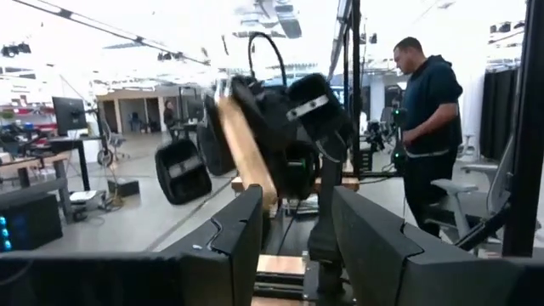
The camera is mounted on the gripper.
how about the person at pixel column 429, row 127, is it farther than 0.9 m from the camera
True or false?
True

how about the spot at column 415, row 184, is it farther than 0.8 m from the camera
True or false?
True

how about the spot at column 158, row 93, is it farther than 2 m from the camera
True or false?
True

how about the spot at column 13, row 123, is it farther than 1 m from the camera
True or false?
True

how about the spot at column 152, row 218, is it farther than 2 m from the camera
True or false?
True

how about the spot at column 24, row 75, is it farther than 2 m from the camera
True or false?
True

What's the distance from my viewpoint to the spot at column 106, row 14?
From the lens, the spot at column 106, row 14 is about 3.74 m away.

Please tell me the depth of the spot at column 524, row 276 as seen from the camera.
The range from the camera to the spot at column 524, row 276 is 0.03 m.

